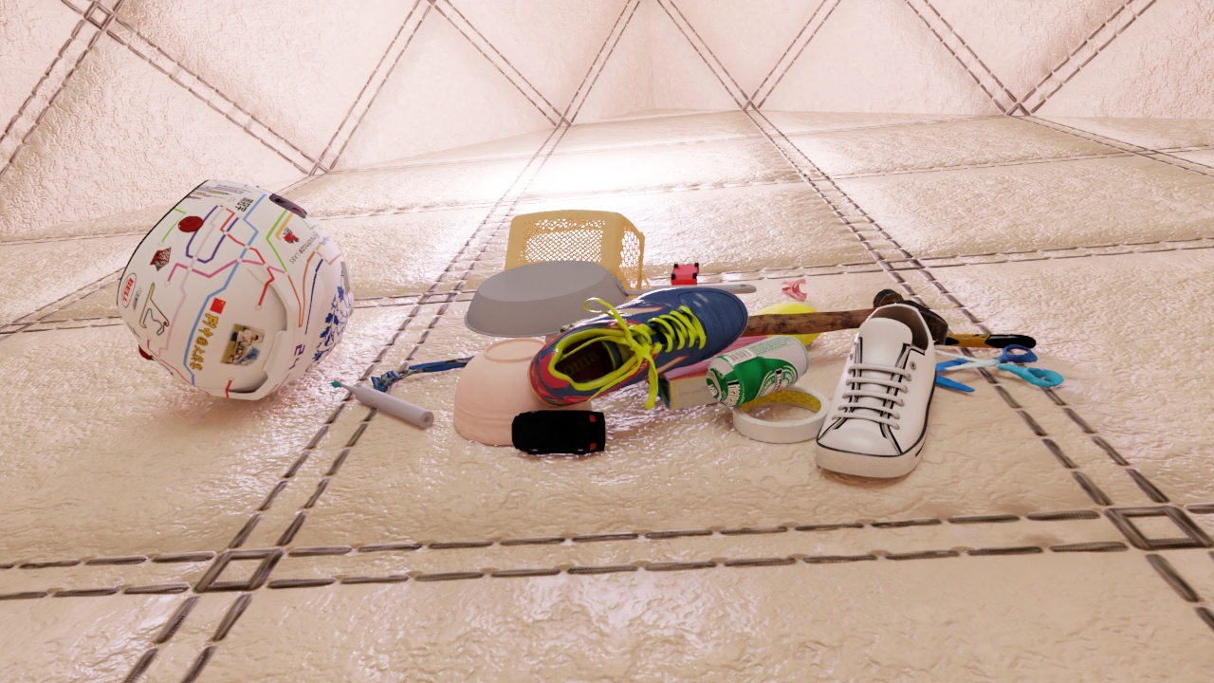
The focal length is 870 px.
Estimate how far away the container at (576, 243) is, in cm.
123.3
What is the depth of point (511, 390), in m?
0.88
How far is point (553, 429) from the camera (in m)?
0.82
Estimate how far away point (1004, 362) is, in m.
0.91
